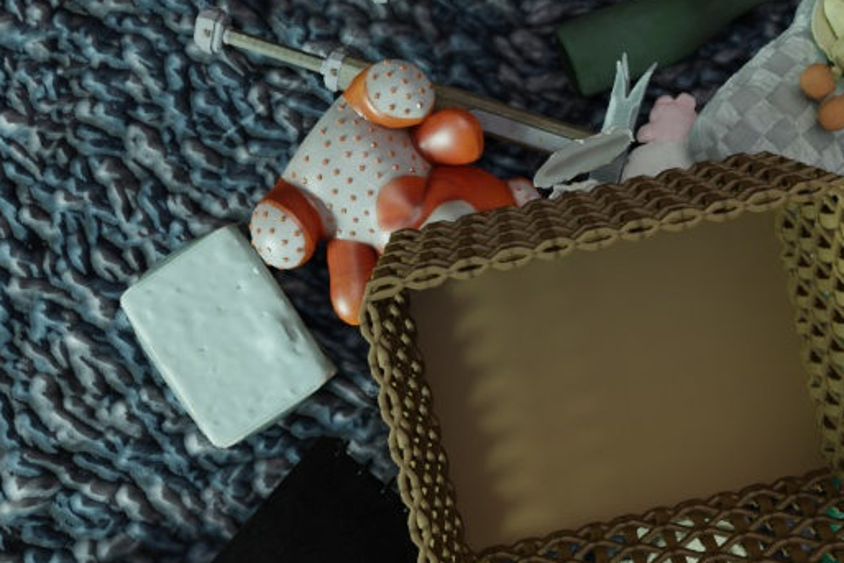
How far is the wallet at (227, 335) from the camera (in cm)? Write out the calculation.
Opposite edges: (169, 256), (280, 417)
True size across the view ≈ 13.1 cm
Apparent size = √((280 - 169)² + (417 - 256)²) = 196 px
Focal length ≈ 1510 px
Distance from the camera = focal length · true size / apparent size = 1510 · 13.1 / 196 = 100.9 cm
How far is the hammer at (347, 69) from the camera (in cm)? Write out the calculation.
Opposite edges: (193, 43), (641, 98)
True size across the view ≈ 31.2 cm
Apparent size = √((641 - 193)² + (98 - 43)²) = 451 px
Distance from the camera = focal length · true size / apparent size = 1510 · 31.2 / 451 = 104.5 cm
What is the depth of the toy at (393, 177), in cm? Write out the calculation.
Opposite edges: (266, 264), (466, 108)
True size across the view ≈ 16.9 cm
Apparent size = √((466 - 266)² + (264 - 108)²) = 254 px
Distance from the camera = focal length · true size / apparent size = 1510 · 16.9 / 254 = 100.5 cm
